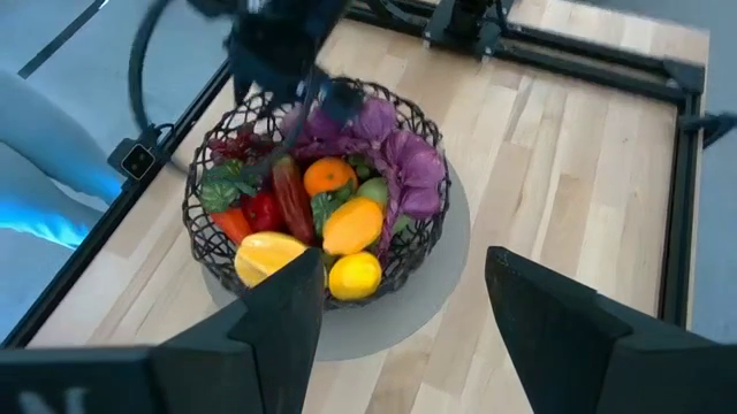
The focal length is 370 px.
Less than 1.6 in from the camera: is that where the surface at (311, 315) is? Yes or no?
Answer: no
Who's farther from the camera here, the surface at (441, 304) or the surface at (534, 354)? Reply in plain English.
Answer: The farther one is the surface at (441, 304).
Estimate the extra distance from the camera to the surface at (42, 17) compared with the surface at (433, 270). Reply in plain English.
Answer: 60.4 in behind.
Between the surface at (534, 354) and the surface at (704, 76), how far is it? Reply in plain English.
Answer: Around 30.3 in, point to point.
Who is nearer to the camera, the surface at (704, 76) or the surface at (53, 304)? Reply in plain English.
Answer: The surface at (53, 304), it seems.
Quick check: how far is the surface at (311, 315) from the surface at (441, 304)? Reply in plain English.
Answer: About 16.0 in, straight-line.
